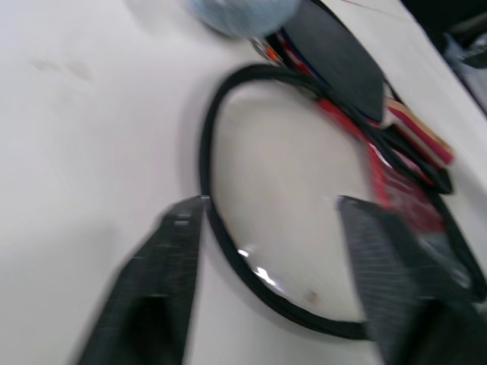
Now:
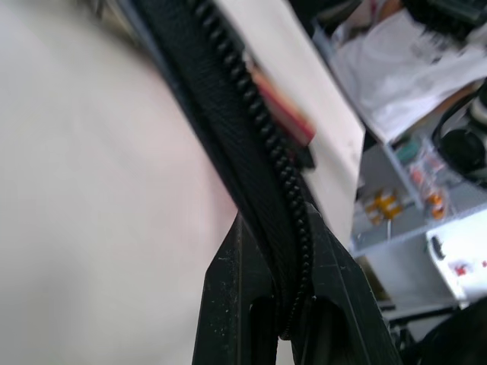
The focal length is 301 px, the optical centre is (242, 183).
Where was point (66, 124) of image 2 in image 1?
[276, 140]
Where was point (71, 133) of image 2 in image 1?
[279, 146]
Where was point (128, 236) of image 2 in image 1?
[313, 218]
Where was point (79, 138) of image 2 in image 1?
[283, 149]
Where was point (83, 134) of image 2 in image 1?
[285, 146]
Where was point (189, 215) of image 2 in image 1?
hidden
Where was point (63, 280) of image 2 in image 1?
[283, 238]
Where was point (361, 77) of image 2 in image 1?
out of view
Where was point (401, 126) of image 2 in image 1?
out of view
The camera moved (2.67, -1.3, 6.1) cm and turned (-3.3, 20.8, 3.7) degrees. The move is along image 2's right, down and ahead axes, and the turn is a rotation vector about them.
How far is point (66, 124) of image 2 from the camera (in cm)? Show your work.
Match in image 1: (276, 140)
Lens distortion: small
Corrected for the turn = (276, 140) rotated by (3.3, -20.8, -3.7) degrees = (161, 122)
Disparity in x = 161 − 66 = 95 px
Pixels from centre = 161 − 242 = -81 px
Depth = (focal length × move right − pixels from centre × move ahead) / disparity = (301 × 2.67 − (-81) × 6.1) / 95 = (803.67 − (-494.1)) / 95 = 1297.77 / 95 = 13.7 cm
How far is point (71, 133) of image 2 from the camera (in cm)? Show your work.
Match in image 1: (279, 146)
Lens distortion: small
Corrected for the turn = (279, 146) rotated by (3.3, -20.8, -3.7) degrees = (165, 128)
Disparity in x = 165 − 71 = 94 px
Pixels from centre = 165 − 242 = -77 px
Depth = (focal length × move right − pixels from centre × move ahead) / disparity = (301 × 2.67 − (-77) × 6.1) / 94 = (803.67 − (-469.7)) / 94 = 1273.37 / 94 = 13.5 cm
